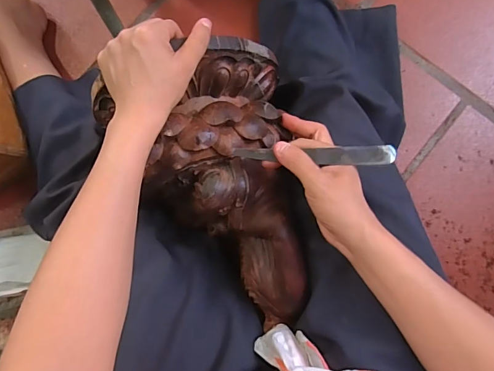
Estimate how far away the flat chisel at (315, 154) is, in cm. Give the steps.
Opposite edges: (234, 156), (396, 153)
True size ≈ 15.5 cm
Size in pixels = √((396 − 234)² + (156 − 153)²) = 162 px
Focal length ≈ 380 px
Distance = focal length × true size / size in pixels = 380 × 15.5 / 162 = 36.4 cm
